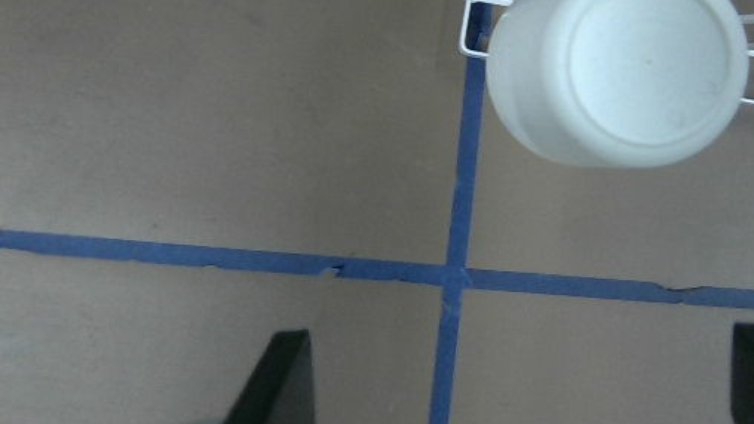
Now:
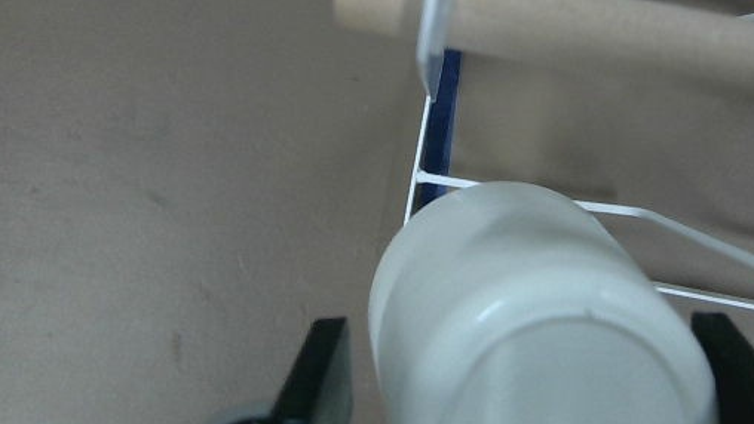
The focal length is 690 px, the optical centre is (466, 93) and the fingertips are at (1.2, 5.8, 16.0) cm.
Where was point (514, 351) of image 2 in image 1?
[610, 7]
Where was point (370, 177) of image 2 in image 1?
[431, 0]
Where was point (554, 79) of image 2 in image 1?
out of view
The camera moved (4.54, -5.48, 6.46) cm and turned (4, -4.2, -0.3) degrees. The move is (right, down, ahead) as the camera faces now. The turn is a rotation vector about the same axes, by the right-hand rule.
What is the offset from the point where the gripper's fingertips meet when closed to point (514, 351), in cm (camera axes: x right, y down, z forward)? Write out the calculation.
In image 1: (610, 7)
Lens distortion: small
Corrected for the turn = (610, 7) rotated by (-4, 4.2, 0.3) degrees = (663, 55)
Disparity in y = 55 − 351 = -296 px
Pixels from centre = 55 − 93 = -38 px
Depth = (focal length × move down − pixels from centre × move ahead) ÷ disparity = (690 × (-5.48) − (-38) × 6.46) ÷ (-296) = (-3781.2 − (-245.48)) ÷ (-296) = -3535.72 ÷ (-296) = 11.9 cm
Right of the camera = (x − centre x) × depth ÷ focal length = (514 − 466) × 11.9 ÷ 690 = 0.8 cm
Down from the camera = (y − centre y) × depth ÷ focal length = (351 − 93) × 11.9 ÷ 690 = 4.4 cm
Offset = (right, down, depth) − fingertips = (0.8, 4.4, 11.9) − (1.2, 5.8, 16.0) = (-0.4, -1.4, -4.1) cm
Between the fingers? maybe
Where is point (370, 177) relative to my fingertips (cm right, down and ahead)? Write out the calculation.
In image 1: (431, 0)
Lens distortion: small
Corrected for the turn = (431, 0) rotated by (-4, 4.2, 0.3) degrees = (482, 49)
Disparity in y = 49 − 177 = -128 px
Pixels from centre = 49 − 93 = -44 px
Depth = (focal length × move down − pixels from centre × move ahead) ÷ disparity = (690 × (-5.48) − (-44) × 6.46) ÷ (-128) = (-3781.2 − (-284.24)) ÷ (-128) = -3496.96 ÷ (-128) = 27.3 cm
Right of the camera = (x − centre x) × depth ÷ focal length = (370 − 466) × 27.3 ÷ 690 = -3.8 cm
Down from the camera = (y − centre y) × depth ÷ focal length = (177 − 93) × 27.3 ÷ 690 = 3.3 cm
Offset = (right, down, depth) − fingertips = (-3.8, 3.3, 27.3) − (1.2, 5.8, 16.0) = (-5.0, -2.5, 11.3) cm
Between the fingers? no
